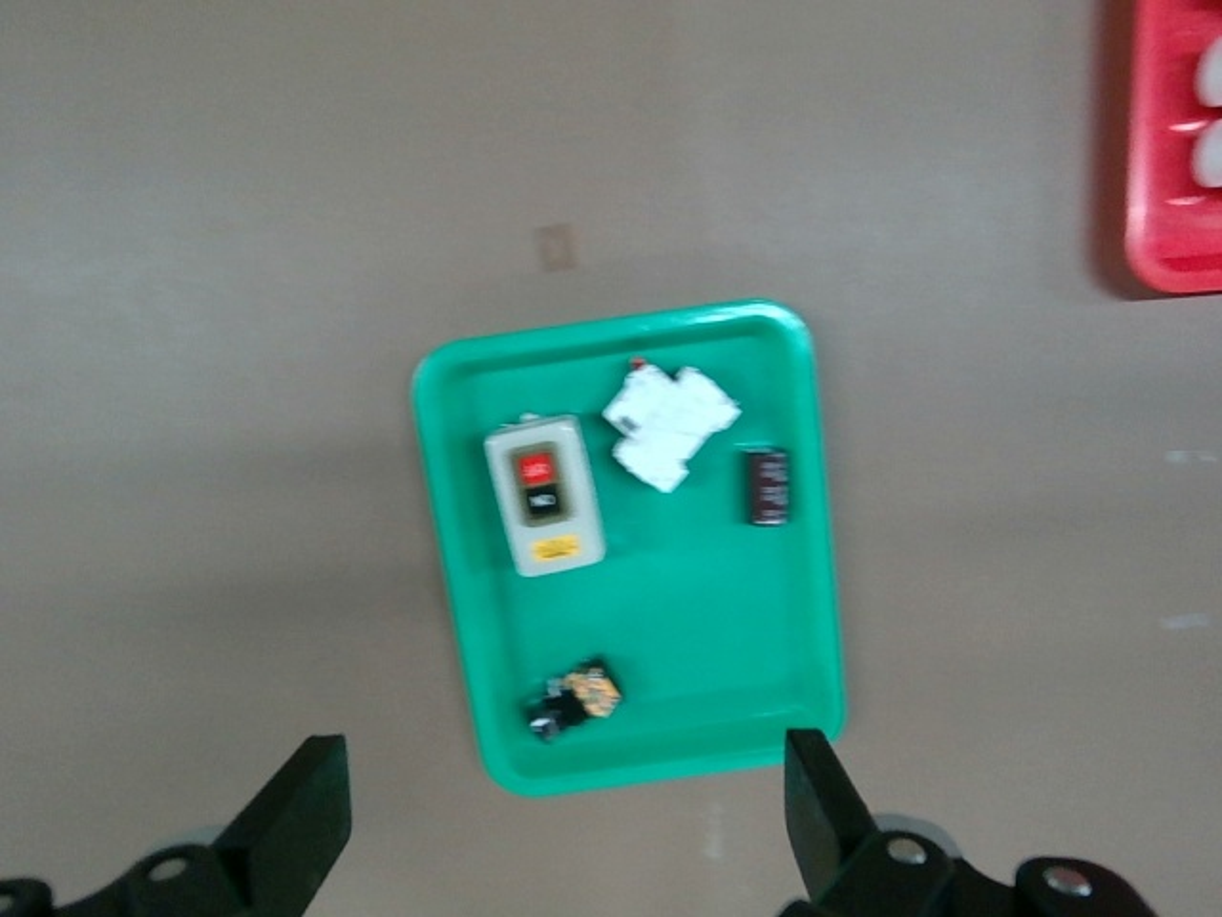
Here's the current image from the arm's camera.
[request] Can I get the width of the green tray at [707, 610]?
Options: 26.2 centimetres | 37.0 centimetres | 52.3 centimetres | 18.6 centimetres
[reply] 26.2 centimetres
